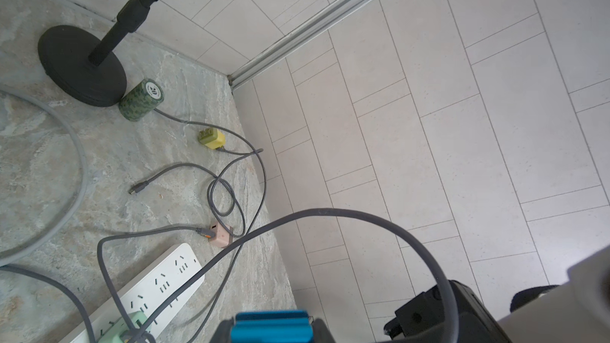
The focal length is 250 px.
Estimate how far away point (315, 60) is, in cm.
68.7
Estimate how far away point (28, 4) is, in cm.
34.1
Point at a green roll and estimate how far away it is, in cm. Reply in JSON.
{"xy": [145, 96], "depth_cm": 38.6}
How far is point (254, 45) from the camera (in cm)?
67.9
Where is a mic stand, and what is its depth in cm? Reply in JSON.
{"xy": [80, 61], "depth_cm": 36.3}
